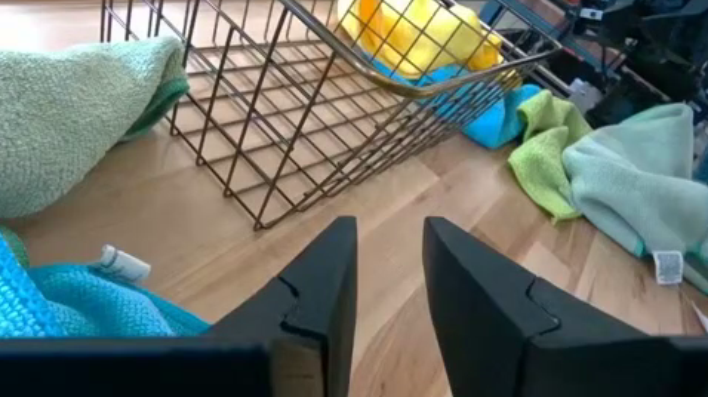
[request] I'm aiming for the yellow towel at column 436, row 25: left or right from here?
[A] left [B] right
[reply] B
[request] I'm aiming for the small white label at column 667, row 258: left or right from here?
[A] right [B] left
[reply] A
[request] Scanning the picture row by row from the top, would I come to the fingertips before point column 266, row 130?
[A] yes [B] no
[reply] B
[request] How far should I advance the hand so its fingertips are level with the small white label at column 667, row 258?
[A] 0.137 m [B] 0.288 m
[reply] B
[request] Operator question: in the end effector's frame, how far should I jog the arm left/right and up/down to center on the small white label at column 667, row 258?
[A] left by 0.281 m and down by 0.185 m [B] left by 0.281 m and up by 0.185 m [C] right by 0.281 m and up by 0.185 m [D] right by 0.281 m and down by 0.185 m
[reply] D
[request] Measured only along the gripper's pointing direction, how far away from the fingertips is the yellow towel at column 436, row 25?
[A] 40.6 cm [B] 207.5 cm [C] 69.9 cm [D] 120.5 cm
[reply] A
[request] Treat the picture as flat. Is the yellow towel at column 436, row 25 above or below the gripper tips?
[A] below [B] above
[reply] B
